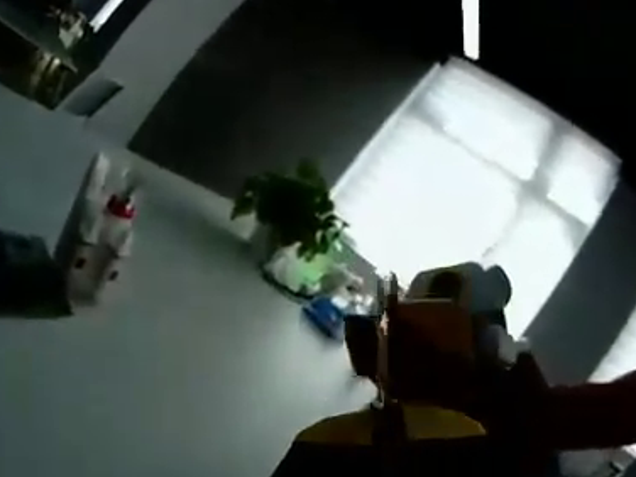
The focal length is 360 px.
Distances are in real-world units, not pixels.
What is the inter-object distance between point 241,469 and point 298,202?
3.109 ft

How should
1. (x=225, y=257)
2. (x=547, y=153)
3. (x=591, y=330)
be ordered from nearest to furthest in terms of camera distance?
(x=225, y=257) → (x=591, y=330) → (x=547, y=153)

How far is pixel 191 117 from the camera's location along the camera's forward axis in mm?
3298

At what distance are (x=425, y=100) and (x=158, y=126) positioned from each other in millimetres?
2644

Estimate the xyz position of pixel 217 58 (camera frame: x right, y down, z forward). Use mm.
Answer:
(-1138, -1859, 3356)

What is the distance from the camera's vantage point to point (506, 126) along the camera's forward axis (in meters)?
2.405

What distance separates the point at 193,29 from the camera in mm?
2513

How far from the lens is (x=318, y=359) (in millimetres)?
774

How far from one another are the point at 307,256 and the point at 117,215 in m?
0.958

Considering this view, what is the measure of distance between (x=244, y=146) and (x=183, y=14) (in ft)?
4.270

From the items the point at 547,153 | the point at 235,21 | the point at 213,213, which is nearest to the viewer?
the point at 213,213

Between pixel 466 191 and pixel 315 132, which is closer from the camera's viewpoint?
pixel 466 191

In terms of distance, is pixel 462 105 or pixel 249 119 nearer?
pixel 462 105

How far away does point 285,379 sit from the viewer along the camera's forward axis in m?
0.593

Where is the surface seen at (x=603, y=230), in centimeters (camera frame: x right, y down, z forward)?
(203.3, -5.8, 199.4)

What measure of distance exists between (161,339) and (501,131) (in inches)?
106.78

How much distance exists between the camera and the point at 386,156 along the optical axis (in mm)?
2716

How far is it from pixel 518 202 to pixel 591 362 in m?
1.318

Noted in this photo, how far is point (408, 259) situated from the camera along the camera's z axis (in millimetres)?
2516

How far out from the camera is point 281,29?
3.216 metres

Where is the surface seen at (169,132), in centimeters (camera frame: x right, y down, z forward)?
(-154.7, -104.7, 334.3)

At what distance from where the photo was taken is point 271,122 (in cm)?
302.3

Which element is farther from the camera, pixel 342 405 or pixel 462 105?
pixel 462 105
